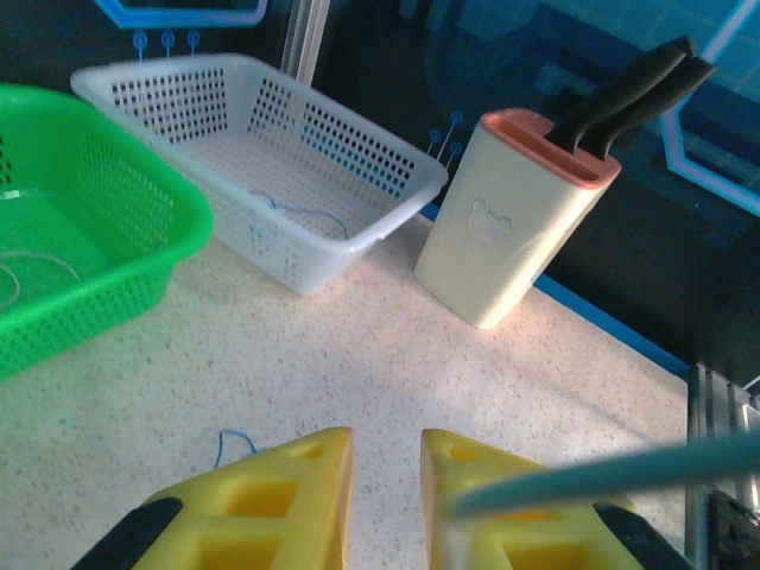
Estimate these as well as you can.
Query: The green basket at (101, 219) is the destination. Which way should the white basket at (304, 181) be pushed: left or right?
Result: Left.
Query: Which side of the image would the knife block at (520, 195) move toward on its way to the white basket at (304, 181), the left or the right?
Result: Left.
Query: In camera depth, does carrying the white basket at (304, 181) to the knife block at (520, 195) take it farther from the lens or closer to the lens?
Result: Closer.
Query: Is the knife block at (520, 195) too broad to fit between fingers with a 20 centimetres opening?
Result: No.
